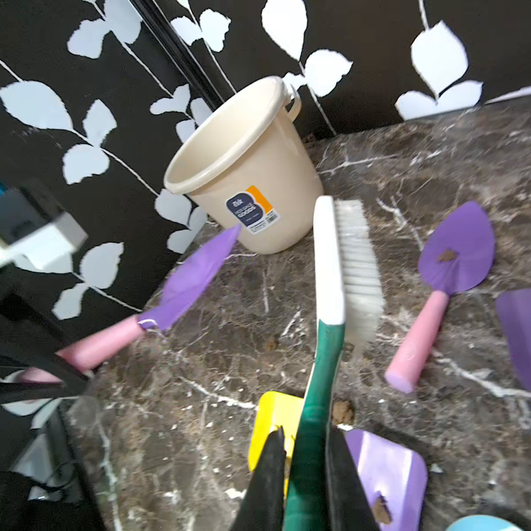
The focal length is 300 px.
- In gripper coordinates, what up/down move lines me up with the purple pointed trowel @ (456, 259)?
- down: 4.4 centimetres
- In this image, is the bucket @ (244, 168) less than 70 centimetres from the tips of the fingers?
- yes
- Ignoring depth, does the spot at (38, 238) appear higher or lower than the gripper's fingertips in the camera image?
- higher
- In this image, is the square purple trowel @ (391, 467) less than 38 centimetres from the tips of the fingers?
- yes
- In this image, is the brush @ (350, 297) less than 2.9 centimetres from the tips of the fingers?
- no
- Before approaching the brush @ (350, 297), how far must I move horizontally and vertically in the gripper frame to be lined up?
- right: 2.0 centimetres, up: 2.4 centimetres
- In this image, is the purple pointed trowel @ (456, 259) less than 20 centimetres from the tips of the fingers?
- no
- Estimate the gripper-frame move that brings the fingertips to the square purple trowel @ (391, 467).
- right: 7.2 centimetres, down: 15.0 centimetres, forward: 8.7 centimetres
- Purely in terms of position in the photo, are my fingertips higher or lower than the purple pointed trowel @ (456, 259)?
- lower
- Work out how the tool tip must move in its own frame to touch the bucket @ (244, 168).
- left: 7.4 centimetres, up: 3.0 centimetres, forward: 32.8 centimetres
